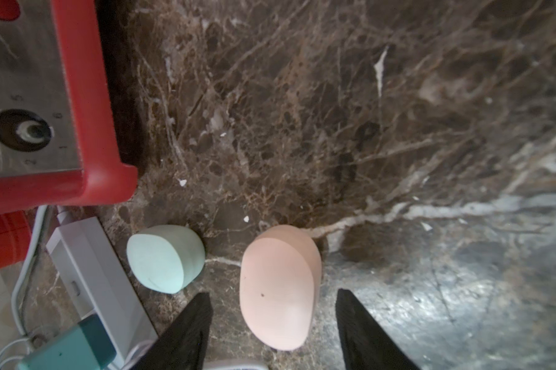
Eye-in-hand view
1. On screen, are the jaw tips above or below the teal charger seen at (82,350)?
Above
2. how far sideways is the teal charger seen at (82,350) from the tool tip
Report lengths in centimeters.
Left by 15.1 centimeters
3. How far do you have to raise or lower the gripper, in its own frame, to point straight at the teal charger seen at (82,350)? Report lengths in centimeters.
Down by 9.4 centimeters
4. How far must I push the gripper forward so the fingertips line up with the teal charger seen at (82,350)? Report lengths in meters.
Roughly 0.027 meters
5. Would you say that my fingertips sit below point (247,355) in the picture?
No
